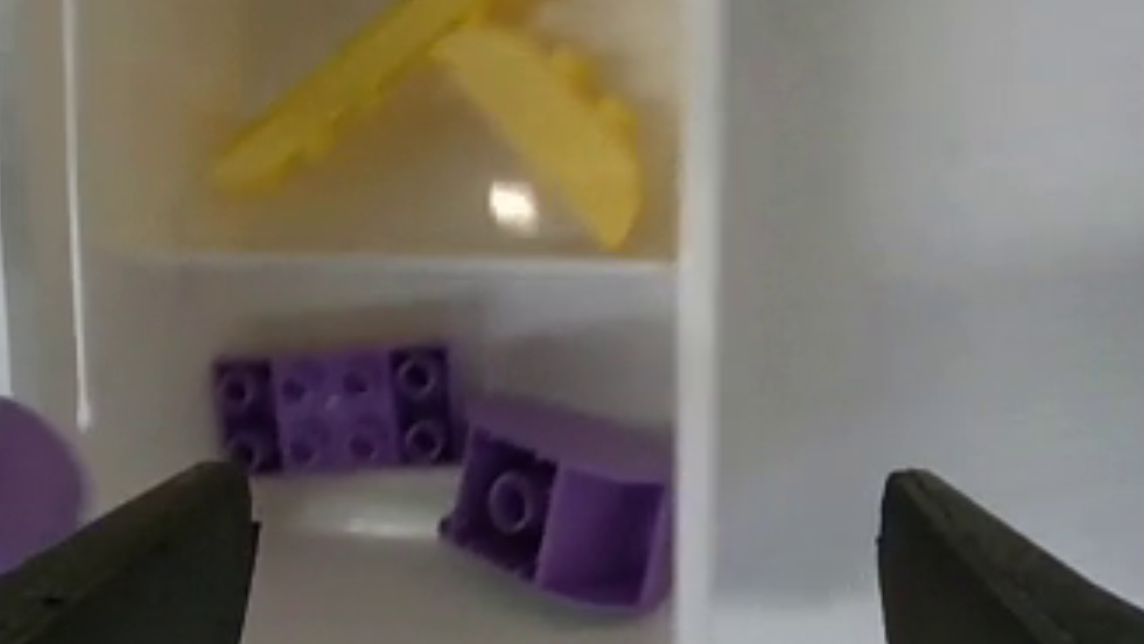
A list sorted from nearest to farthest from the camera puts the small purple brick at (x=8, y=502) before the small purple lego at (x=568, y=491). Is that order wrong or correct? correct
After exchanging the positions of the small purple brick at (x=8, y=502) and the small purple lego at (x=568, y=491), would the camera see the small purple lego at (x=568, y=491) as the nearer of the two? yes
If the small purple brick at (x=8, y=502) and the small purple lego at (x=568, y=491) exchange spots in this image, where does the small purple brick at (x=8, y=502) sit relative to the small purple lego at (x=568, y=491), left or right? right
